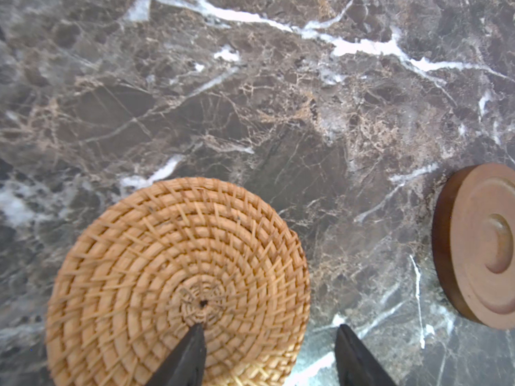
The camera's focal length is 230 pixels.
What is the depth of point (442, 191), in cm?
16.1
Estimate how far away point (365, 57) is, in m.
0.149
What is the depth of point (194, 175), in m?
0.108
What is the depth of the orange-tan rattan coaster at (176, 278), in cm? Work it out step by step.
Physical size ≈ 10.5 cm
Edges: (51, 294), (310, 294)
Size in the image = 310 − 51 = 259 px
Depth = focal length × physical size / size in the image = 230 × 10.5 / 259 = 9.3 cm
